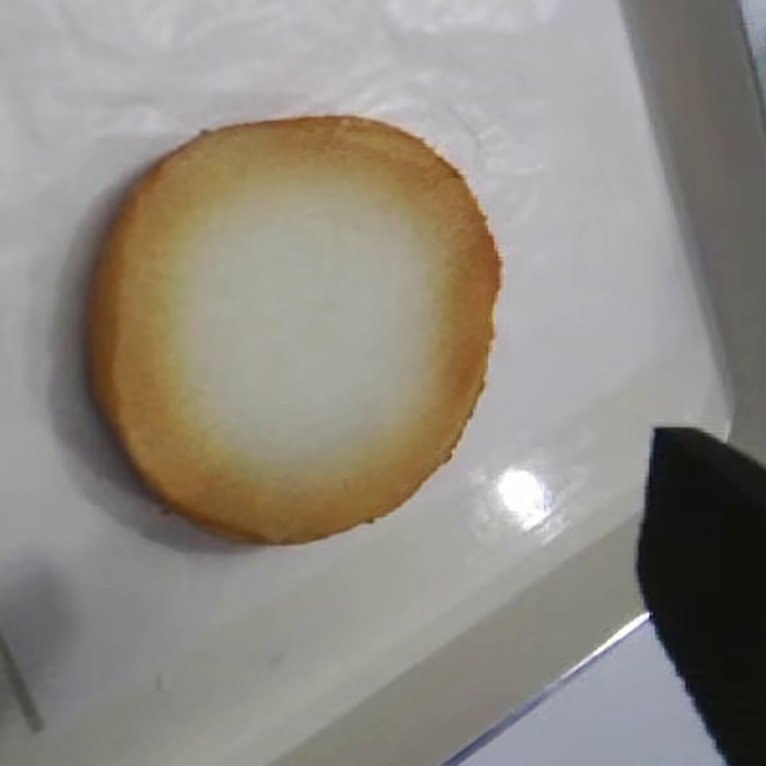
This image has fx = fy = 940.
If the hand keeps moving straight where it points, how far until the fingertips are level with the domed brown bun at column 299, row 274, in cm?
9.8 cm
